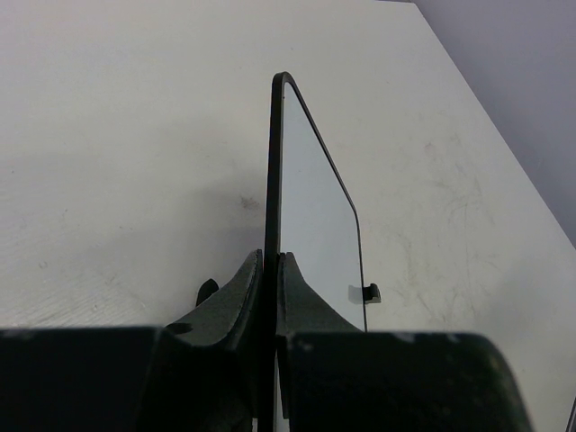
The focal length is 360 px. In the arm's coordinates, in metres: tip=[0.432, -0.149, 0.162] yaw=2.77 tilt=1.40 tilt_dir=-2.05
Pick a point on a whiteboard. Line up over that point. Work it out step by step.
Whiteboard: at (315, 207)
Where the gripper would land: (180, 321)
Gap right in the image ≈ 0.044 m
Gap up in the image ≈ 0.053 m
Image right, in the arm's axes = (cos(yaw), sin(yaw)) = (cos(2.77), sin(2.77)) = (-0.932, 0.363)
Image up, in the arm's axes = (-sin(yaw), cos(yaw)) = (-0.363, -0.932)
Move = gap right * image right + gap up * image up = 0.044 * (-0.932, 0.363) + 0.053 * (-0.363, -0.932) = (-0.060, -0.033) m
Goal = tip + move = (0.432, -0.149) + (-0.060, -0.033) = (0.372, -0.182) m
Distance to move = sqrt((-0.060)^2 + (-0.033)^2) = 0.068 m
Lined up already (within 0.02 m)? 0.068 >= 0.02, so no
